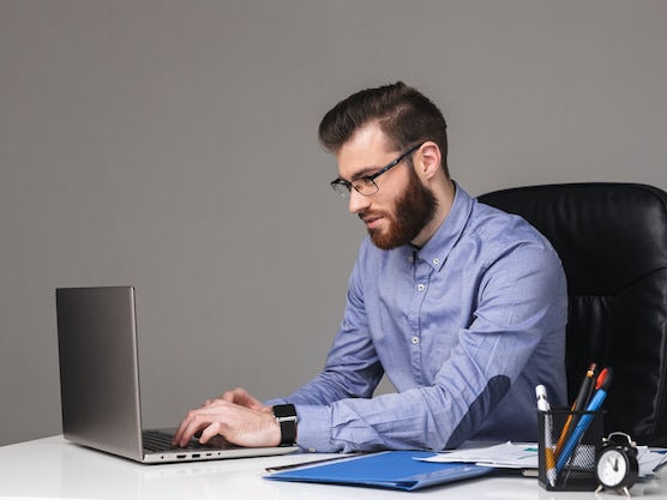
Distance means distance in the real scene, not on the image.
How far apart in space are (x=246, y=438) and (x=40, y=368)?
2.71 m

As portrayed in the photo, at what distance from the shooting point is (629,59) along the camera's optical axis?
332 cm

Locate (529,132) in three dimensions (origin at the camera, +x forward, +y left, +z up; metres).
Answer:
(3.44, -0.68, 0.41)

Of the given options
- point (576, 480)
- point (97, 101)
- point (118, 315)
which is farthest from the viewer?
point (97, 101)

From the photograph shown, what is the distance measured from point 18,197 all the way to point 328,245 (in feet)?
4.50

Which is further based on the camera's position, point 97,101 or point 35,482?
point 97,101

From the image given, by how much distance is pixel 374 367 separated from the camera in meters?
2.31

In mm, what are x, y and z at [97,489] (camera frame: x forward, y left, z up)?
(1305, 311, -317)

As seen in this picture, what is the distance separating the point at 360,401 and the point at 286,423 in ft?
0.43

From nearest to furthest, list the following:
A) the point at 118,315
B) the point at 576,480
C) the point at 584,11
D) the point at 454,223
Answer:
the point at 576,480, the point at 118,315, the point at 454,223, the point at 584,11

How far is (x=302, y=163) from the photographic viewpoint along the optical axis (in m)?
3.73

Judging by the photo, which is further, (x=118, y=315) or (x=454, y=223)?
(x=454, y=223)

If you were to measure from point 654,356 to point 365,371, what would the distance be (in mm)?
644

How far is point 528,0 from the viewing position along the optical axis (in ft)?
11.3

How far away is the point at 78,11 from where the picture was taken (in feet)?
13.3

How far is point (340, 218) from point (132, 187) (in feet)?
2.89

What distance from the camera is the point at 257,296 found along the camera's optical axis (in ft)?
12.4

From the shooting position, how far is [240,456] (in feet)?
5.17

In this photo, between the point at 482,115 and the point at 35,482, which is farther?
the point at 482,115

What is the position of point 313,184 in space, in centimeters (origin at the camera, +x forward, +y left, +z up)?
(372, 7, 25)

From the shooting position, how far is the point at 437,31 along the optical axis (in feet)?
11.7

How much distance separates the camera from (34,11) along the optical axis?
13.5ft

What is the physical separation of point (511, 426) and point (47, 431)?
2.59m
